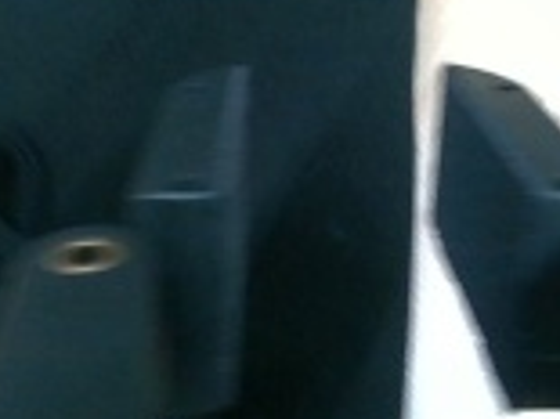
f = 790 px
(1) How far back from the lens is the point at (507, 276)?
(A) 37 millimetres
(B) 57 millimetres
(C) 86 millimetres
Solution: C
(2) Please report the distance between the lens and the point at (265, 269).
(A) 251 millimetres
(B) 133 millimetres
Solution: B
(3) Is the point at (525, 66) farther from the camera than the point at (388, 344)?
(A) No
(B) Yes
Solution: B
